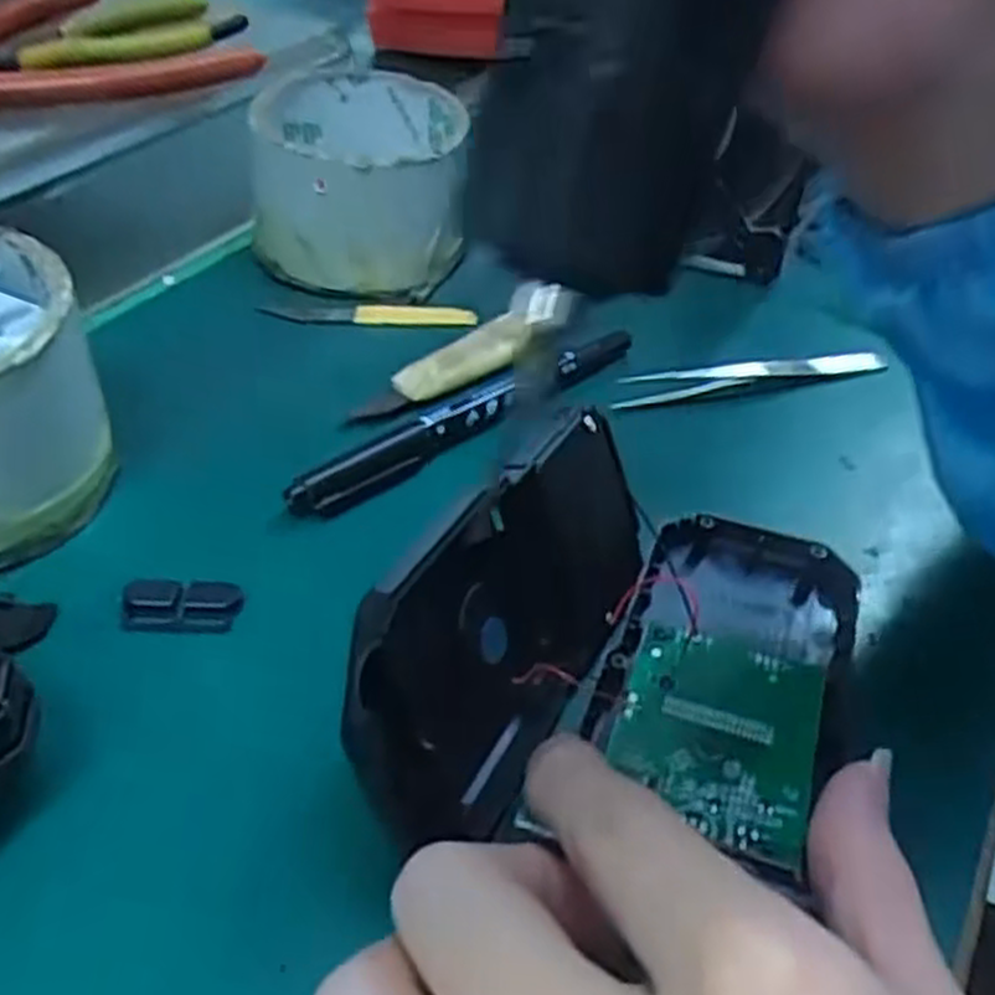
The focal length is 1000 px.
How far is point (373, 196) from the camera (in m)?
0.350
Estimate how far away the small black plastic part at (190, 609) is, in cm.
25.5
